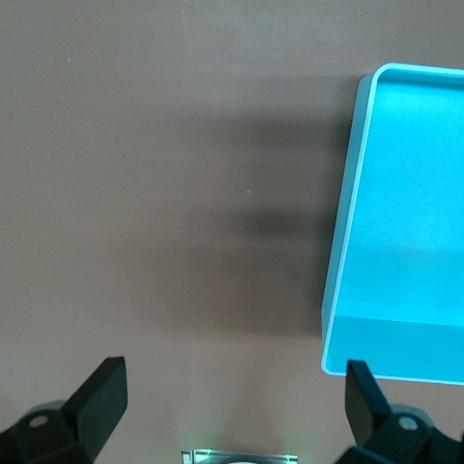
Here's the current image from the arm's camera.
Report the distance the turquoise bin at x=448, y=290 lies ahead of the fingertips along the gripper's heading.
12.2 in
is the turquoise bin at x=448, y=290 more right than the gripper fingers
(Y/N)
Y
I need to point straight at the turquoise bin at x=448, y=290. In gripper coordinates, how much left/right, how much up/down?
9.9 in right; 2.0 in down
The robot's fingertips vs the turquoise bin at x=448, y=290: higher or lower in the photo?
lower
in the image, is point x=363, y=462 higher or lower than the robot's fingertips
lower
